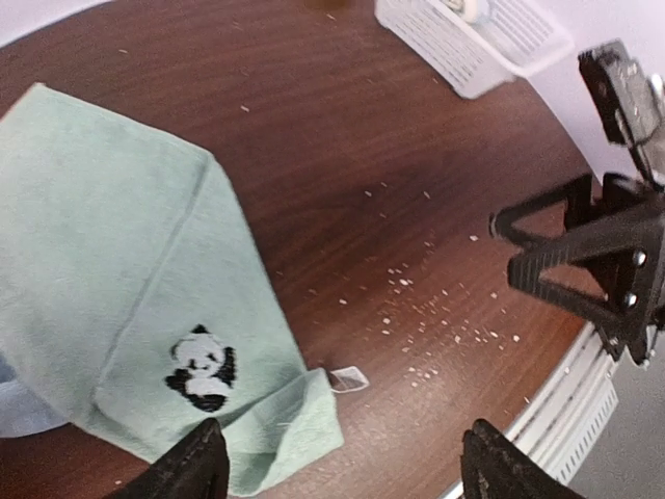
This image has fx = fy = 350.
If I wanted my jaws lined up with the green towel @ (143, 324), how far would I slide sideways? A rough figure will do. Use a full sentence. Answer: The sideways correction needed to align the end effector with the green towel @ (143, 324) is 15 cm to the left.
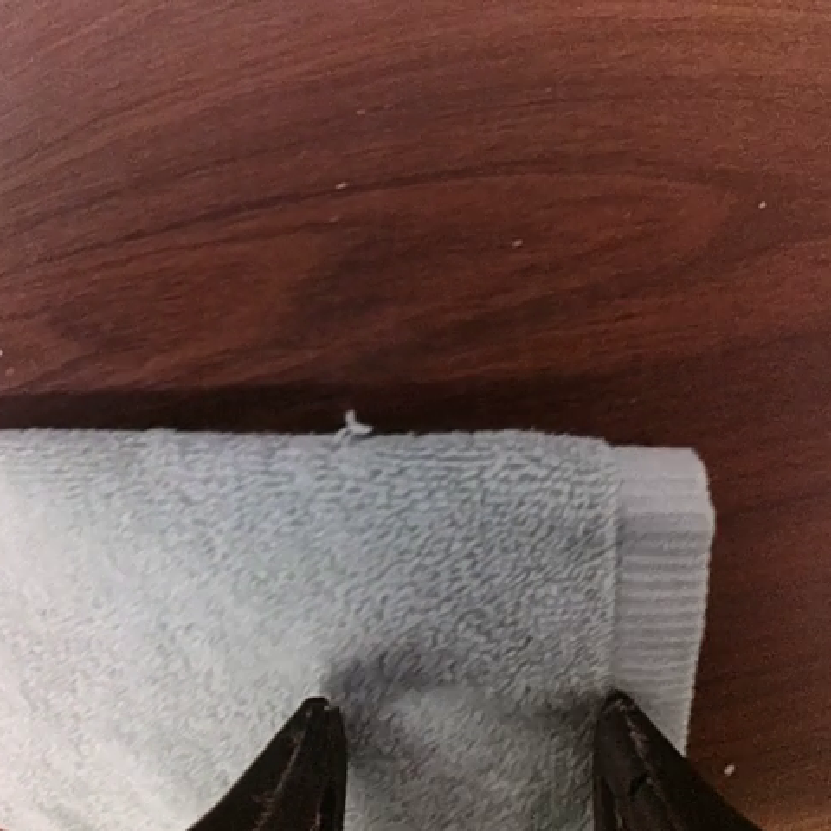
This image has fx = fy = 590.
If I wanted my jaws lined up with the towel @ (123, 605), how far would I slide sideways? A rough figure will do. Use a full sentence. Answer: The sideways correction needed to align the end effector with the towel @ (123, 605) is 7 cm to the left.
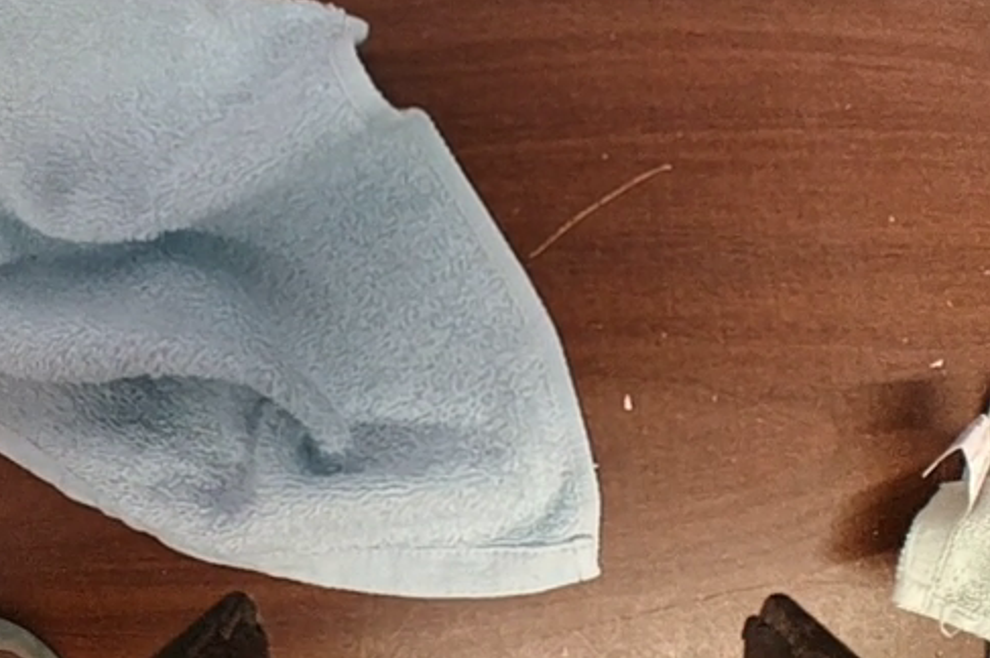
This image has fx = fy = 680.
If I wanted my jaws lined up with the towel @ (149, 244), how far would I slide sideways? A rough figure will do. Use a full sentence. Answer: The sideways correction needed to align the end effector with the towel @ (149, 244) is 10 cm to the left.
